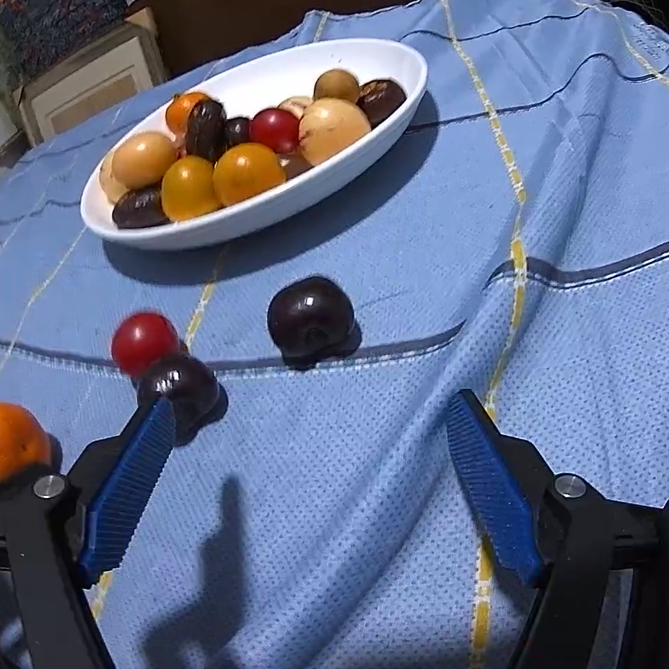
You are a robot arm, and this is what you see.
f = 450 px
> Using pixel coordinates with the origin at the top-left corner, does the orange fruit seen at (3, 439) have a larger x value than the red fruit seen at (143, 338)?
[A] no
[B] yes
[A]
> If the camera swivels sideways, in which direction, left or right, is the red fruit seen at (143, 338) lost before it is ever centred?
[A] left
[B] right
[B]
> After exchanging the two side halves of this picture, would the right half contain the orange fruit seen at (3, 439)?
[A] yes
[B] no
[A]
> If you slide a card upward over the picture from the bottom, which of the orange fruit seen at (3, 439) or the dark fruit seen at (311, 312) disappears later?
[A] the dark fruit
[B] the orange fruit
[A]
